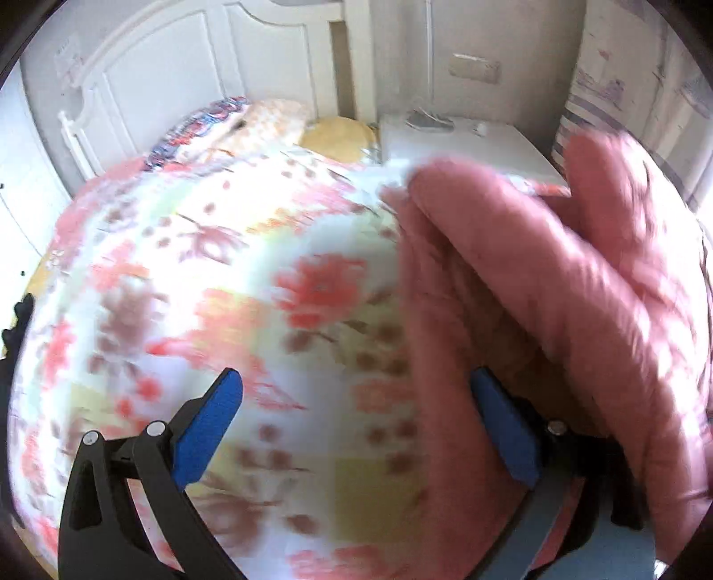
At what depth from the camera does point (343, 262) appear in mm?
235

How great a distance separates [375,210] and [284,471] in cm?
24.8

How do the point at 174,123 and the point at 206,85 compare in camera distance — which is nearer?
the point at 206,85

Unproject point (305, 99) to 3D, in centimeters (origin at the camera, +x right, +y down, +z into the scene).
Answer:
(-16.9, -66.6, 76.3)

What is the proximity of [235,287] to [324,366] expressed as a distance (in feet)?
0.329

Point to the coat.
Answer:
(557, 290)

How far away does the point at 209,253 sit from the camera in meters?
0.221

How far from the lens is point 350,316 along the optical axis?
0.206 m

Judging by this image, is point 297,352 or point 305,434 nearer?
point 305,434

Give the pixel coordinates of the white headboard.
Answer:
[178, 66]

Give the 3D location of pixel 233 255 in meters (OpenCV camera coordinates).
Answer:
(-0.108, -0.035, 0.228)

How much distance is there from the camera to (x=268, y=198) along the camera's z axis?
272 mm

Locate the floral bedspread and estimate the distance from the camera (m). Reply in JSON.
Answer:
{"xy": [231, 276], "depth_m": 0.217}

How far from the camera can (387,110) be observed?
81.1 centimetres

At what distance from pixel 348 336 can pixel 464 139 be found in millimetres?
762

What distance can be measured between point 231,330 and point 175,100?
3.599 ft

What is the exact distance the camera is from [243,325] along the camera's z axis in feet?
0.642

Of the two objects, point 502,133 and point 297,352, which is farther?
point 502,133

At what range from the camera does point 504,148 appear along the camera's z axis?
653 mm

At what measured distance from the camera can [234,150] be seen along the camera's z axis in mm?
580
